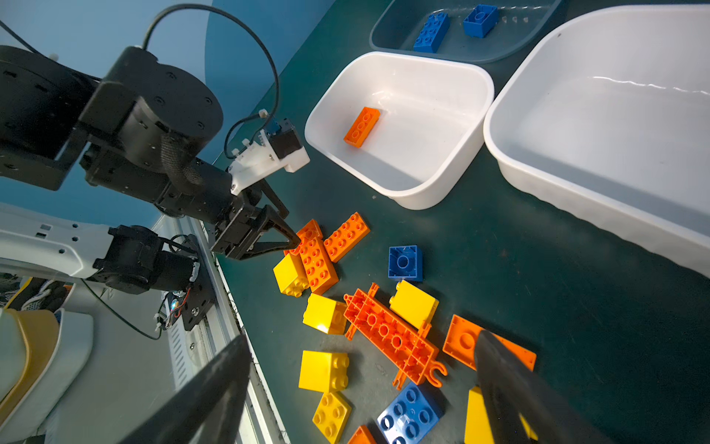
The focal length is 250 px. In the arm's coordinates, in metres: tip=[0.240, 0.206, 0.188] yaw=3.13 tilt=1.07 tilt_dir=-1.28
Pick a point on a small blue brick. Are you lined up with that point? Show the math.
Small blue brick: pixel (405, 267)
Where the gripper would land if lowered straight down: (446, 354)
Offset right in the image ≈ -0.023 m
Offset up in the image ≈ 0.075 m
Image right, in the arm's axes = (cos(yaw), sin(yaw)) = (cos(3.13), sin(3.13)) = (-1.000, 0.012)
Image up, in the arm's axes = (-sin(yaw), cos(yaw)) = (-0.012, -1.000)
Move = offset right * image right + offset up * image up = -0.023 * (-1.000, 0.012) + 0.075 * (-0.012, -1.000) = (0.022, -0.075) m
Target = tip + move = (0.240, 0.206) + (0.022, -0.075) = (0.262, 0.131) m
Distance to move = sqrt(0.022^2 + (-0.075)^2) = 0.078 m
Lined up (within 0.02 m)? 0.078 >= 0.02, so no
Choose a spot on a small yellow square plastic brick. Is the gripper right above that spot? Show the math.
Small yellow square plastic brick: pixel (324, 367)
Where the gripper would land if lowered straight down: (446, 354)
Offset right in the image ≈ -0.117 m
Offset up in the image ≈ -0.009 m
Image right, in the arm's axes = (cos(yaw), sin(yaw)) = (cos(3.13), sin(3.13)) = (-1.000, 0.012)
Image up, in the arm's axes = (-sin(yaw), cos(yaw)) = (-0.012, -1.000)
Move = offset right * image right + offset up * image up = -0.117 * (-1.000, 0.012) + (-0.009) * (-0.012, -1.000) = (0.117, 0.008) m
Target = tip + move = (0.240, 0.206) + (0.117, 0.008) = (0.357, 0.214) m
Distance to move = sqrt(0.117^2 + 0.008^2) = 0.117 m
Lined up (within 0.02 m)? 0.117 >= 0.02, so no
